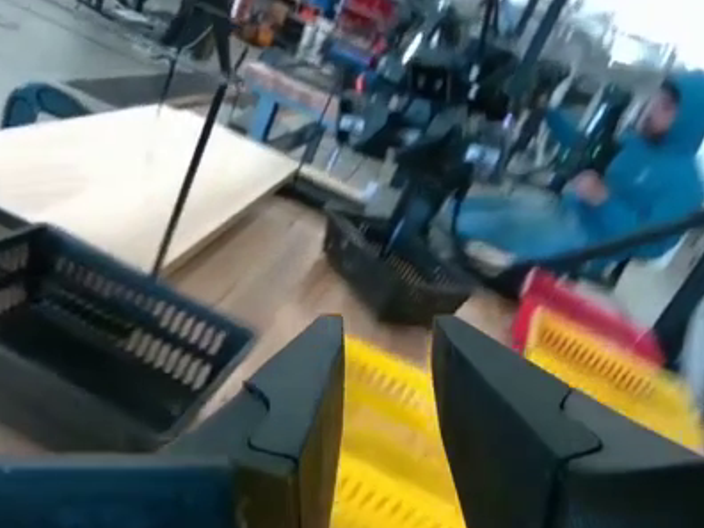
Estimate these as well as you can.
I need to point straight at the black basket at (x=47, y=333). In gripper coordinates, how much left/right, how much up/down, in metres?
0.19 m to the left, then 0.11 m down

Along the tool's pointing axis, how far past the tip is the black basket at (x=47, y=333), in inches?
8 in

